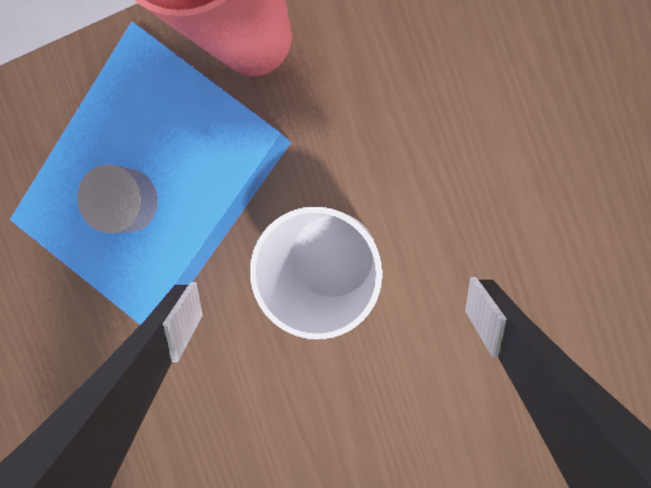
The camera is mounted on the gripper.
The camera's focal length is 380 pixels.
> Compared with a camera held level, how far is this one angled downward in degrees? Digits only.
82
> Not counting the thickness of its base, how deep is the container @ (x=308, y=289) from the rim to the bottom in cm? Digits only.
9
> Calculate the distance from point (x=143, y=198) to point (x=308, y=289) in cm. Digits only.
14
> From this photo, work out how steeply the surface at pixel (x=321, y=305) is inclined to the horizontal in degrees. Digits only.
89
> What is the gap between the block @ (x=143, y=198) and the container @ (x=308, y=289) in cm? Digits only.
5
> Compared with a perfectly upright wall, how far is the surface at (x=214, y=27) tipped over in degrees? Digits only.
6
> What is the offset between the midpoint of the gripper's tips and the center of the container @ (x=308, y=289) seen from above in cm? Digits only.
2
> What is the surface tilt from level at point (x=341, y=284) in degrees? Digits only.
0
